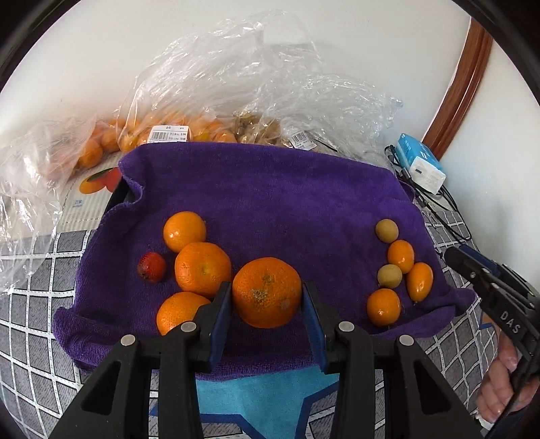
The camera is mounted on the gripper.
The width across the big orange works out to 0.04 metres.
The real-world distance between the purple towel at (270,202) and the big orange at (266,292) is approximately 0.13 metres.
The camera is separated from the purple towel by 0.21 metres.
